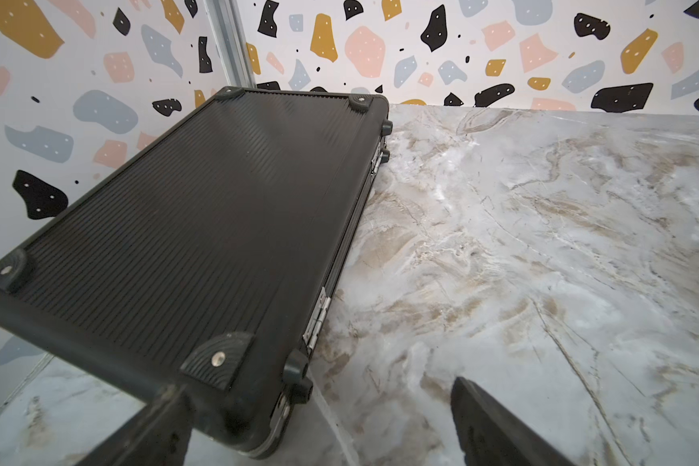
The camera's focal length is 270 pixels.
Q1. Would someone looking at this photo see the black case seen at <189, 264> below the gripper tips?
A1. No.

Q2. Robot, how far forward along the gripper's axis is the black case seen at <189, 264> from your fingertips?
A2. About 7.5 centimetres.

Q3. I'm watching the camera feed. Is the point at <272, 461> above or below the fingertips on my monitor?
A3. Below.

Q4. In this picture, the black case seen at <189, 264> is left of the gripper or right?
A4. Left.

